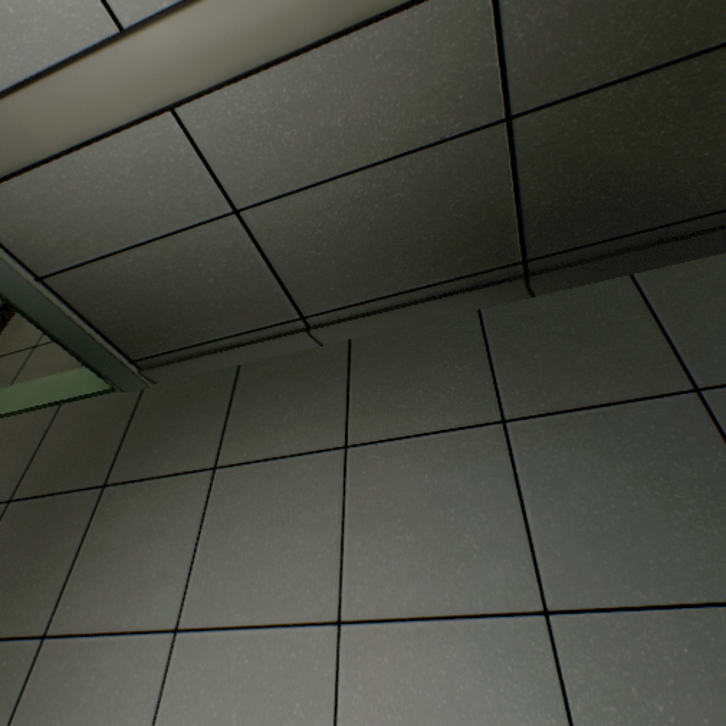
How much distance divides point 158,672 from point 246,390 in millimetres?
929

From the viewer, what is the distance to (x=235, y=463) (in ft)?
5.34

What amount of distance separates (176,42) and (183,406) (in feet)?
4.32

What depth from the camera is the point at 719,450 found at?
3.76 ft

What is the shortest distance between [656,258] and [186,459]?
177 centimetres

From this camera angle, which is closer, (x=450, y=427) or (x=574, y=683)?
(x=574, y=683)

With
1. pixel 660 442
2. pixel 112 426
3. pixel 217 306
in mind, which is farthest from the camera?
pixel 112 426

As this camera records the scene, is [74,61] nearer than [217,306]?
Yes

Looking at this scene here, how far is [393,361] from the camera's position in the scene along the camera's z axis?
1.67m

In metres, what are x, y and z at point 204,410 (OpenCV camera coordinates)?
(-0.64, 0.19, 1.85)

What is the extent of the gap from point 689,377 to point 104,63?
1685mm

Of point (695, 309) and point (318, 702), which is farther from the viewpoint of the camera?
point (695, 309)

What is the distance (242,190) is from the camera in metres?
1.34

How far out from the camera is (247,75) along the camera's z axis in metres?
1.06

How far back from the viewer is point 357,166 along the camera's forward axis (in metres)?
1.28

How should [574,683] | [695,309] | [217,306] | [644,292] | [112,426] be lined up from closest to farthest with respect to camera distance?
[574,683] → [695,309] → [644,292] → [217,306] → [112,426]

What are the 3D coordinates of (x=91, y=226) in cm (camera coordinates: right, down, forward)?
(-87, -44, 144)

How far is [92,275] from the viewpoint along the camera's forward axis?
159cm

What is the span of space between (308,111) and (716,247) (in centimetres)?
132

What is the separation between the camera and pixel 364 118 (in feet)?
3.86

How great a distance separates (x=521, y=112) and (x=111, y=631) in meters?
1.87

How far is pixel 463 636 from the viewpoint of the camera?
1.09 meters

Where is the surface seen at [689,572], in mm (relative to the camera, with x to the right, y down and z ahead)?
(700, 449, 1025)
